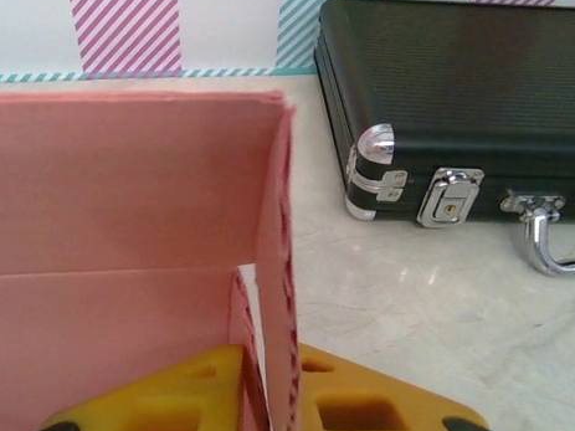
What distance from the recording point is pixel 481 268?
0.28m

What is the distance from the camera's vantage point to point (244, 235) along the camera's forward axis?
89mm

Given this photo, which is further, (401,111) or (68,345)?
(401,111)

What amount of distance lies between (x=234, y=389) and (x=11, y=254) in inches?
1.78

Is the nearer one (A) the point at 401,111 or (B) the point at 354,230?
(A) the point at 401,111

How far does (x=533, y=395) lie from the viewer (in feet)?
0.76

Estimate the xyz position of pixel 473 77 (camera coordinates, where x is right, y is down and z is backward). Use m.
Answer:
(0.115, -0.086, -0.307)

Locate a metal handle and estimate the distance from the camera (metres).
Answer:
(573, 267), 0.279 metres

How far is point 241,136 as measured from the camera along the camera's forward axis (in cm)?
7.1

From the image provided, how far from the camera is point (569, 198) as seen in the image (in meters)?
0.29

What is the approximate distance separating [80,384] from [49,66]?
0.37m

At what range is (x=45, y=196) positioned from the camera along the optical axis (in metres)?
0.07

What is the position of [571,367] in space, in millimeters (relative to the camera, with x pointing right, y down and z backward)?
(135, 72, -246)

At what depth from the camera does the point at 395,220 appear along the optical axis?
305 millimetres

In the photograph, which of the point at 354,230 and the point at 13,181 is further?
the point at 354,230

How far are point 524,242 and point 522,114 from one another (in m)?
0.08

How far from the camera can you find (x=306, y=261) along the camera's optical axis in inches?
10.85

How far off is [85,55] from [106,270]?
1.245 feet
